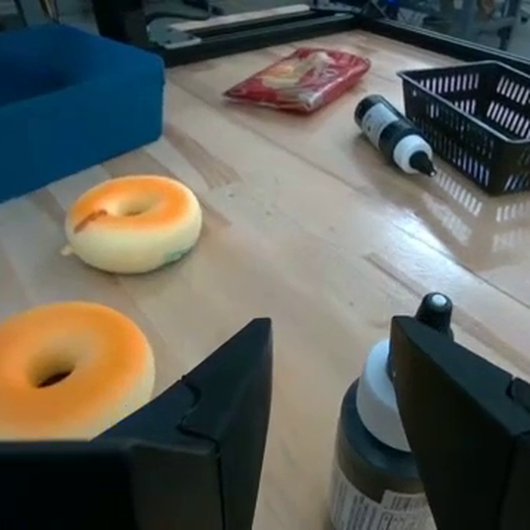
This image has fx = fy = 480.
Does the black basket at (516, 108) fall inside the right half of the frame?
Options: yes | no
yes
If I tell you to grab whichever is farther left in the image, which do you take, the bottle at (389, 130) or the red snack packet at (301, 83)?
Options: the red snack packet | the bottle
the red snack packet
Someone told to hand over the left one of the bottle at (389, 130) and the red snack packet at (301, 83), as seen in this photo, gives the bottle at (389, 130). Was that wrong?
Options: no | yes
yes
